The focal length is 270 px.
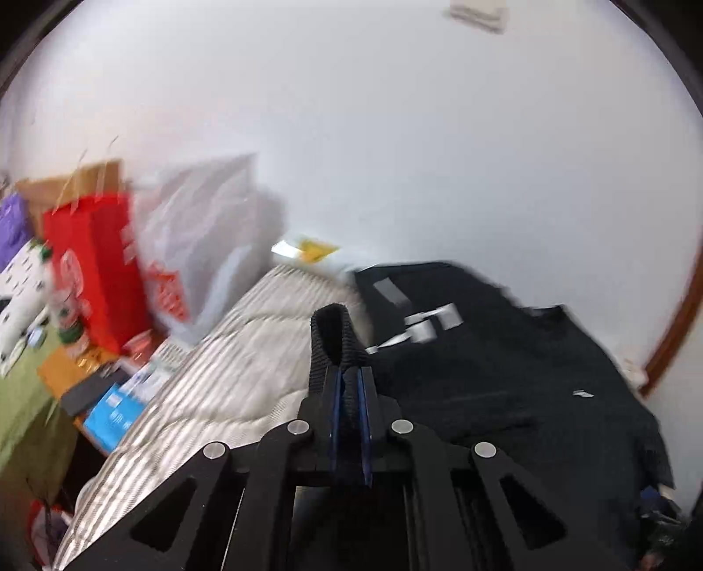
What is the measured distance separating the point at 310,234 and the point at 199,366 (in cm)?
27.3

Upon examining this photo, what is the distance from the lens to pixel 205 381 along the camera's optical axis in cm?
21.6

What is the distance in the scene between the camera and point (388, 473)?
0.06 metres

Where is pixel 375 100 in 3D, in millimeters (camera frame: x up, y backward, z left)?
(295, -313, -38)

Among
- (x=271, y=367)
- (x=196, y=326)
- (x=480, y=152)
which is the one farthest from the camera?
(x=196, y=326)

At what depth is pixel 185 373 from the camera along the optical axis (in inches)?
8.51

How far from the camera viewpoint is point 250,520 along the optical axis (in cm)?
4.1

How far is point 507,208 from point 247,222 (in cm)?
39.7

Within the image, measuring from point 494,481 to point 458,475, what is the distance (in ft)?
0.04

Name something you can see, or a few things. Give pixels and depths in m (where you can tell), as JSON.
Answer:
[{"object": "white shopping bag", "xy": [198, 246], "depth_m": 0.336}, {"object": "red paper bag", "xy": [92, 272]}, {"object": "low table", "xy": [65, 378]}]

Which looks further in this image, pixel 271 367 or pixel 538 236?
pixel 538 236

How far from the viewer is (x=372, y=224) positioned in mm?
401

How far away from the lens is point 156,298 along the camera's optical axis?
1.257 ft

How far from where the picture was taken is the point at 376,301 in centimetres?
31.9

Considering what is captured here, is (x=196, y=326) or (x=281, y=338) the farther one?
(x=196, y=326)

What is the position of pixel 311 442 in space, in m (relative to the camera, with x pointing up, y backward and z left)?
(-0.041, -0.072, 0.011)

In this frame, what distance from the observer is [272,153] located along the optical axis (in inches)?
14.79

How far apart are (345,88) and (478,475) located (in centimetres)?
44.6
